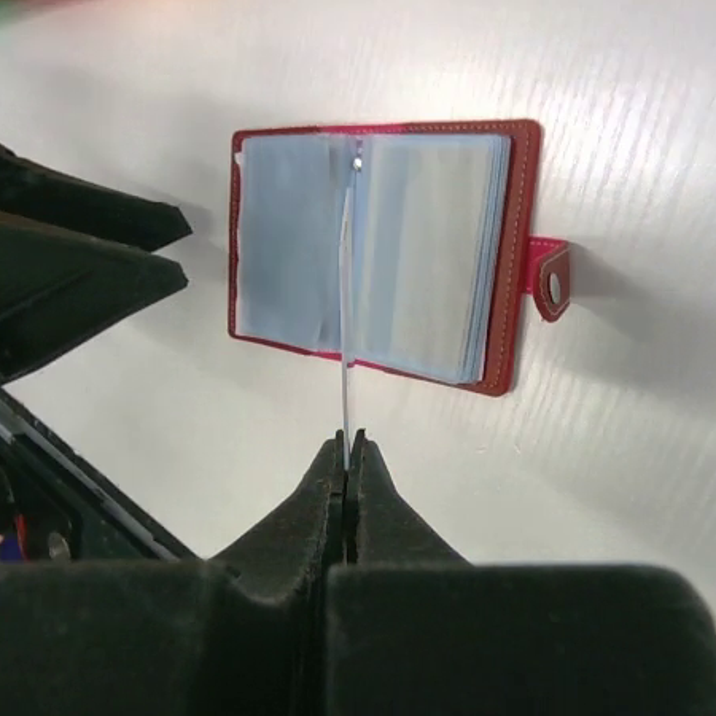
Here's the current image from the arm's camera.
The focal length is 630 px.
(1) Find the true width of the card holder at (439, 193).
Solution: approximately 10.0 cm
